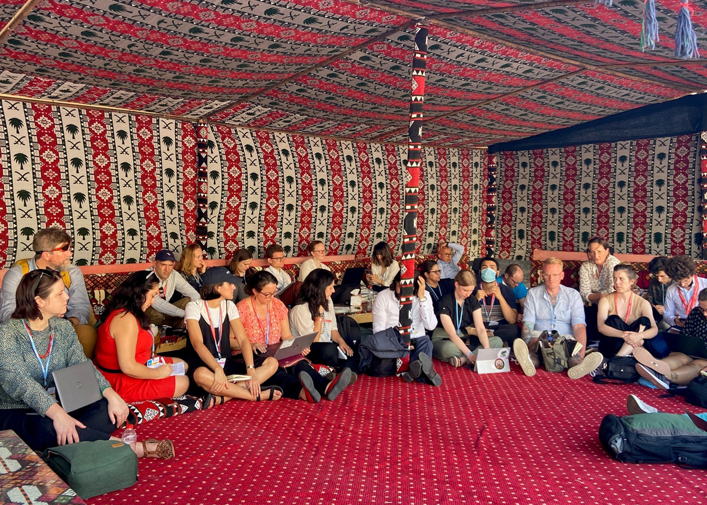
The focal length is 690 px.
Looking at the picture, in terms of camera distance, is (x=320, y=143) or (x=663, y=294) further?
(x=320, y=143)

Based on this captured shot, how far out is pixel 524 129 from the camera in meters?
10.0

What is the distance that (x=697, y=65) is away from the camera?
6.63m

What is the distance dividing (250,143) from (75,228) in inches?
97.9

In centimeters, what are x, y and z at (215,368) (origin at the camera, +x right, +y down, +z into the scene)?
(-102, 85, 508)

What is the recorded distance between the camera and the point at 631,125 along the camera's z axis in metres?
9.71

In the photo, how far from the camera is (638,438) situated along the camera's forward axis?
13.8 ft

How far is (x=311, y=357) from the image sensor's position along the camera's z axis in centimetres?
621

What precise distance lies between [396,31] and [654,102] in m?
5.06

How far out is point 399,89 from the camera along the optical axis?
23.2 ft

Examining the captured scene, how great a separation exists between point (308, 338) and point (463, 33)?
9.38ft

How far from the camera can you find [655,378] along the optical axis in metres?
5.88

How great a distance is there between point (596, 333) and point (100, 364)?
488 centimetres

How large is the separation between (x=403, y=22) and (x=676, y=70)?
10.5 ft

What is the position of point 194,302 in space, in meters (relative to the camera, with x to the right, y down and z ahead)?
(-1.22, 0.38, 5.28)

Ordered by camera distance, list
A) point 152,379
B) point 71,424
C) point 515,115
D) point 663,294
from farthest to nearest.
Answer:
point 515,115 → point 663,294 → point 152,379 → point 71,424

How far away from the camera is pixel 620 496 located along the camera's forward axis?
3.76 metres

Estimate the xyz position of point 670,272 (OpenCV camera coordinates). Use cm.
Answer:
(306, 19, 681)

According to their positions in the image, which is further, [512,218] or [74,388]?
[512,218]

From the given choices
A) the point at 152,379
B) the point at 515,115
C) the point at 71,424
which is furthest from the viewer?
the point at 515,115

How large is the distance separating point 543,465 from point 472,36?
3535 millimetres

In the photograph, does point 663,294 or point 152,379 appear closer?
point 152,379

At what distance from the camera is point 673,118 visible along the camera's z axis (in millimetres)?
9264
